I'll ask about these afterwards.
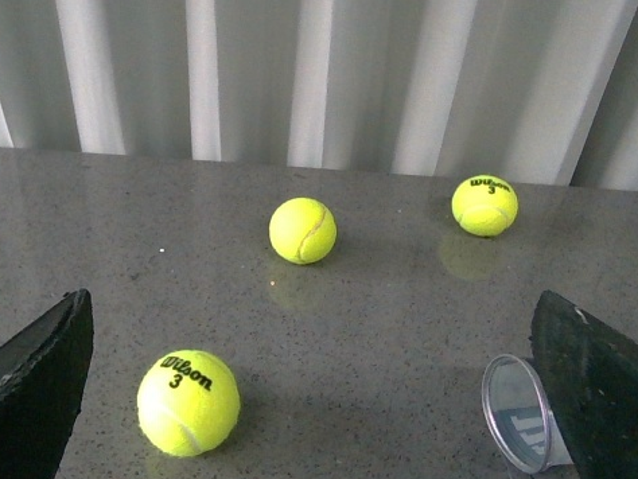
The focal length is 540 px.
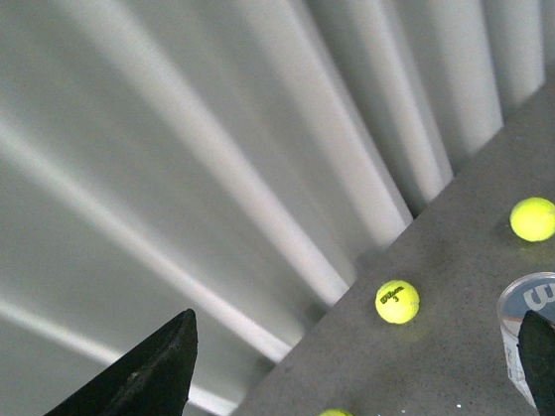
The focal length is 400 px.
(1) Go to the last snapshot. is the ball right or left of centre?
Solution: right
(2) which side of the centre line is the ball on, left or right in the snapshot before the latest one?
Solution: left
